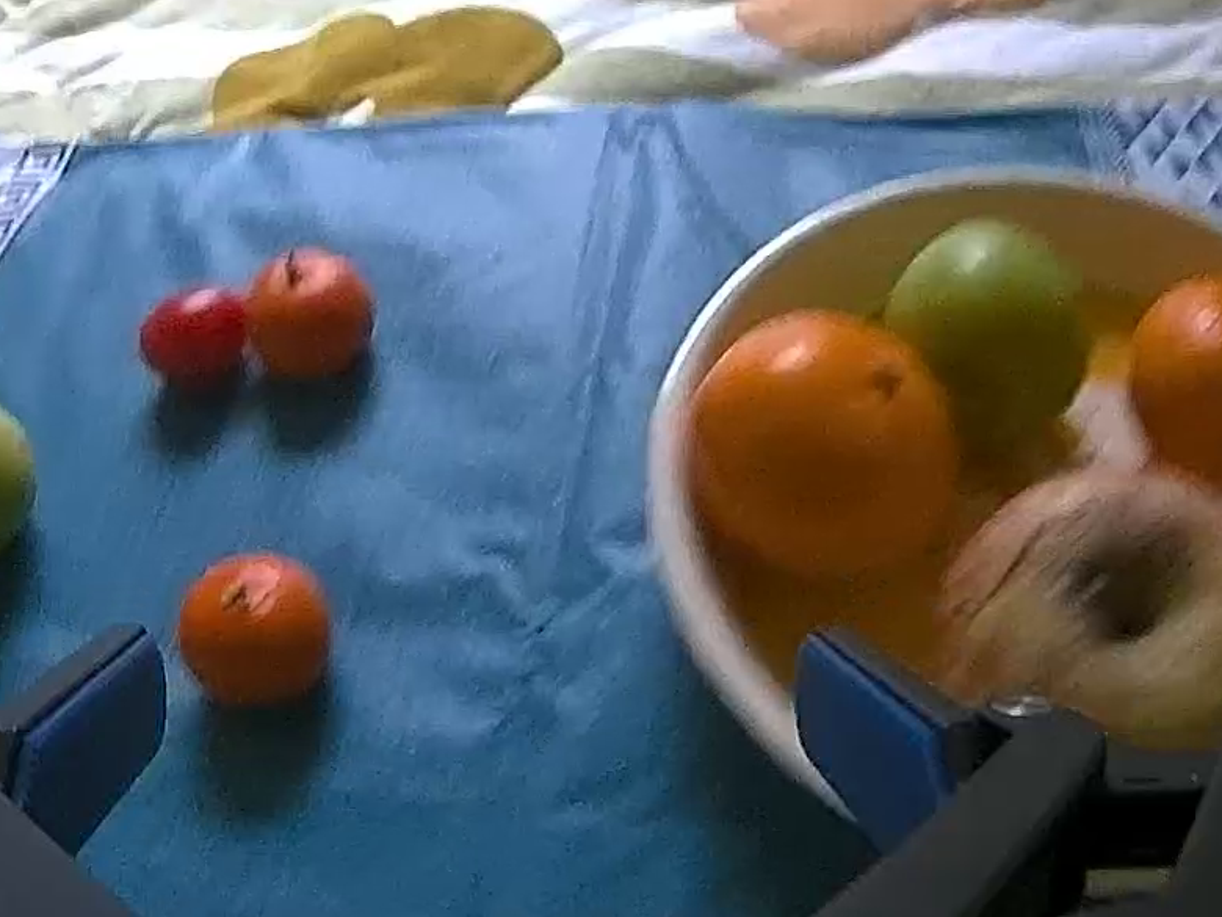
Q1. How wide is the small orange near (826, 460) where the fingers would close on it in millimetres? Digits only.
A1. 58

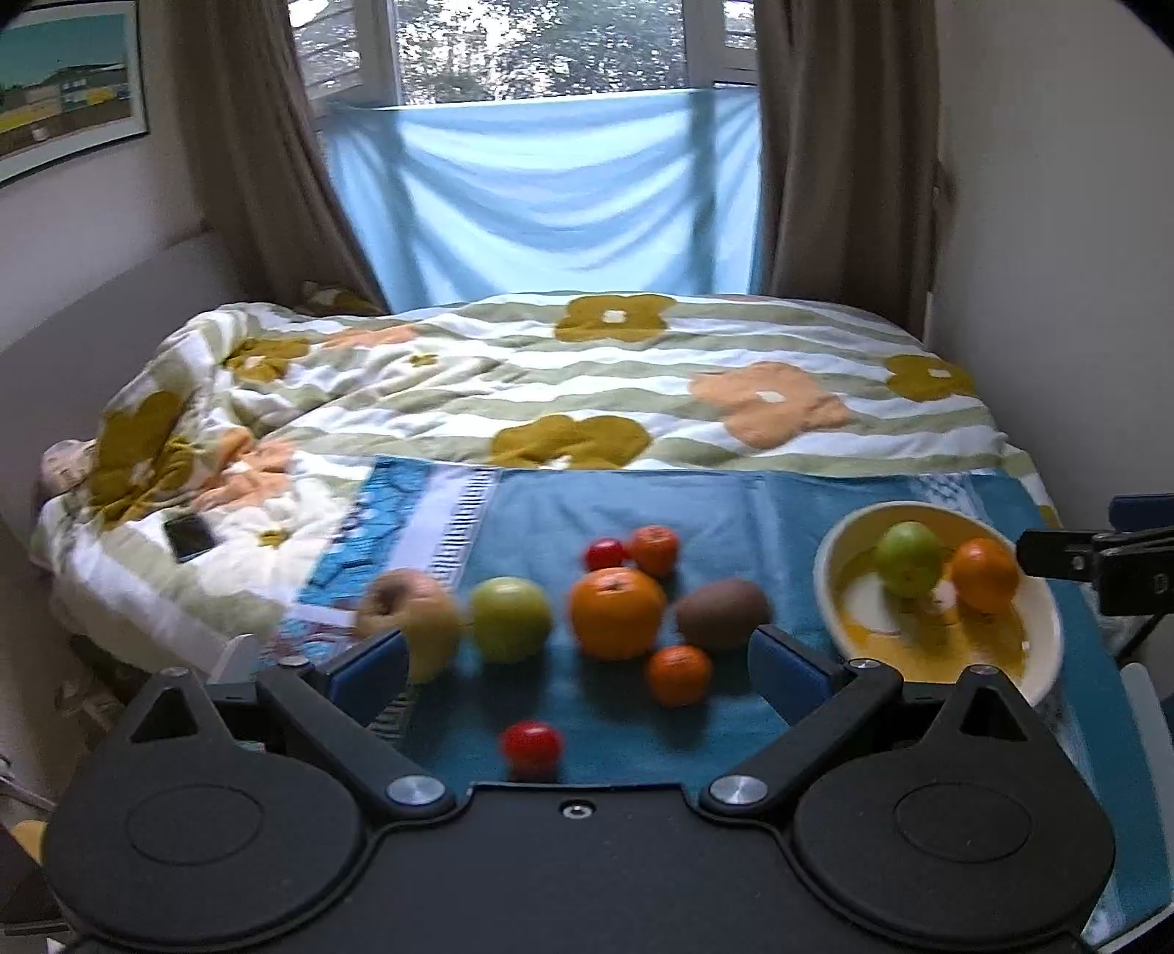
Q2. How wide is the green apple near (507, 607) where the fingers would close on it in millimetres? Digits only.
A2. 50

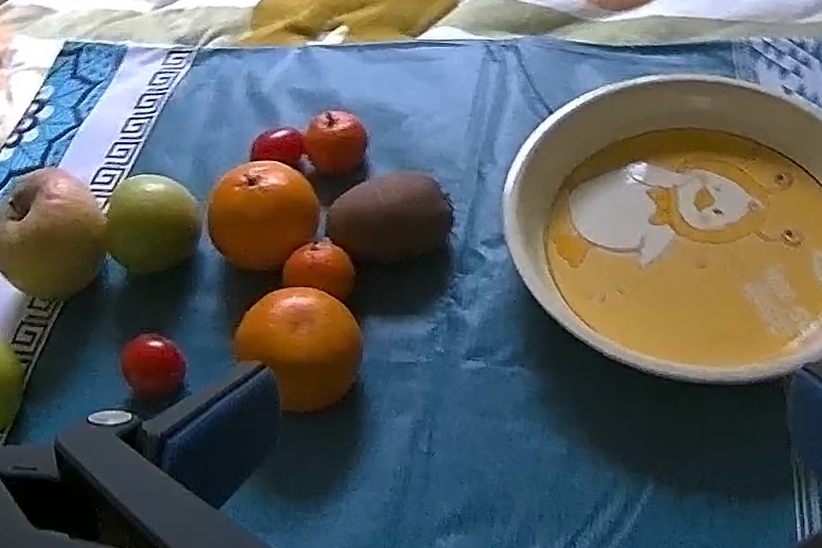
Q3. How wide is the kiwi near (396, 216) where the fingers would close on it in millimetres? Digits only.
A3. 45

